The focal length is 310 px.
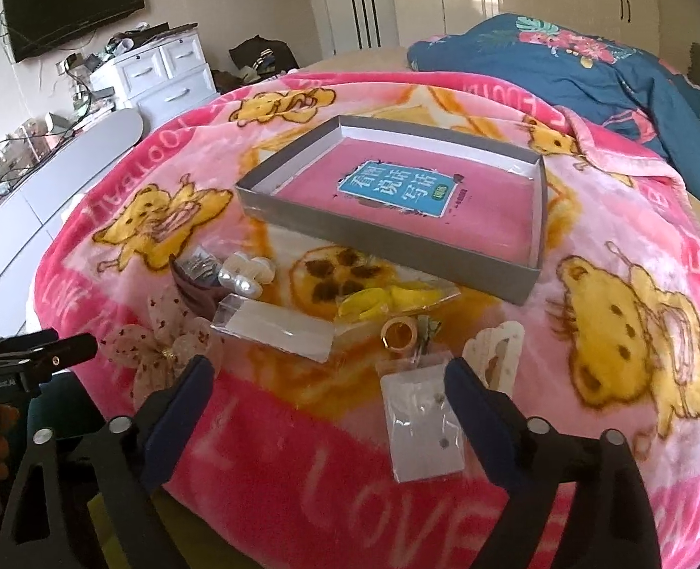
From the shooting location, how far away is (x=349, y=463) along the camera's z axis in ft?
0.534

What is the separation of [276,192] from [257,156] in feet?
0.399

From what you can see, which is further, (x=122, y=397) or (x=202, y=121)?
(x=202, y=121)

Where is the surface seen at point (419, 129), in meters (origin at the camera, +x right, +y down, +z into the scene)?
(0.098, -0.211, 0.384)

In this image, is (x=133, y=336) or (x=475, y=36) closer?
(x=133, y=336)

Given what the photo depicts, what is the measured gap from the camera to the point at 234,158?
0.432m

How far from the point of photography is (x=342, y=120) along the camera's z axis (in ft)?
1.404

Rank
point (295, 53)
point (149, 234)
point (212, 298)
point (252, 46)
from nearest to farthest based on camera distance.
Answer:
point (212, 298) < point (149, 234) < point (252, 46) < point (295, 53)

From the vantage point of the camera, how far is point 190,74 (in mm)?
1145

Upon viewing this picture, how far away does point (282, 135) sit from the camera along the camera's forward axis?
0.477 metres

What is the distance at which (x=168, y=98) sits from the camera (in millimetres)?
1089

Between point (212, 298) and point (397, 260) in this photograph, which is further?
point (397, 260)

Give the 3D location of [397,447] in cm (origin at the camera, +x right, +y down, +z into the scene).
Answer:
(2.7, 8.8, 15.1)

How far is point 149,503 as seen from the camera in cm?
4.2

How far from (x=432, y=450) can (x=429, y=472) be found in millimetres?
14

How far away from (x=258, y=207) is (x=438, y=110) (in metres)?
0.411

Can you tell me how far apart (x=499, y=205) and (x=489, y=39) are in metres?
0.516

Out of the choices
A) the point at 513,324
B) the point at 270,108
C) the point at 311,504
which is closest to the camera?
the point at 311,504

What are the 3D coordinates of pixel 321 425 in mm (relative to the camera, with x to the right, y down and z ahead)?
(-17, 88, 179)

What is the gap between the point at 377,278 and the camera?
9.91 inches

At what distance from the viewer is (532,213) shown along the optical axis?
291 millimetres

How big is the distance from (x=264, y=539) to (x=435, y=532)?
0.329 ft

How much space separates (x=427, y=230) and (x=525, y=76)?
45.7 cm
